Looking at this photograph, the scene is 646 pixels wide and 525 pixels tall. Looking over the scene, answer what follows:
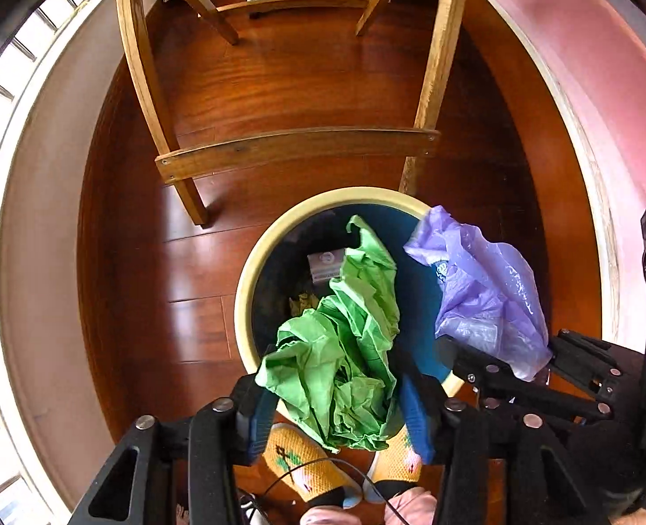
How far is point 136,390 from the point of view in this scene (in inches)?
17.99

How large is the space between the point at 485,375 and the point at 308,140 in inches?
12.27

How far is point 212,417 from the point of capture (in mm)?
67

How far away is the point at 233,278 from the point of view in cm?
48.1

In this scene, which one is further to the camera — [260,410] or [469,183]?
[469,183]

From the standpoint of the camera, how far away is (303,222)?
0.756 feet

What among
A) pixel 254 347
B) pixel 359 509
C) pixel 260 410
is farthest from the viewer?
pixel 359 509

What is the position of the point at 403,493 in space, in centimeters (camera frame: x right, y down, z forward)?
(14.2, 41.9, 35.1)

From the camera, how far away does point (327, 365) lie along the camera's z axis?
0.306 ft

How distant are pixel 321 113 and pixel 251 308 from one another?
1.433ft

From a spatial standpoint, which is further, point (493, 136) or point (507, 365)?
point (493, 136)

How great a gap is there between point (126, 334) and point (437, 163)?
2.428 feet

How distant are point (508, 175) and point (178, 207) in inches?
27.81

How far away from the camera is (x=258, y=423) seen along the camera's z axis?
7.4 centimetres

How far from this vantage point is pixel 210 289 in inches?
18.87

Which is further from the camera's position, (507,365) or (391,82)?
(391,82)

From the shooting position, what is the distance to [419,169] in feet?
1.30

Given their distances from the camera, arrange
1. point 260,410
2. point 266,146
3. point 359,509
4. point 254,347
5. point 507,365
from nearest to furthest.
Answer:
point 260,410, point 507,365, point 254,347, point 266,146, point 359,509

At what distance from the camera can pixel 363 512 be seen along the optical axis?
43.5cm

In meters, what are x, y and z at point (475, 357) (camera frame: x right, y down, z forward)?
(0.076, 0.046, 0.115)

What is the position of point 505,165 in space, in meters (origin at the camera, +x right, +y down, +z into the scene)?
(0.411, -0.233, 0.499)

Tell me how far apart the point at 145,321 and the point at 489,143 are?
2.761 ft

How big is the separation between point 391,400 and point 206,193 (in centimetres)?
50.2
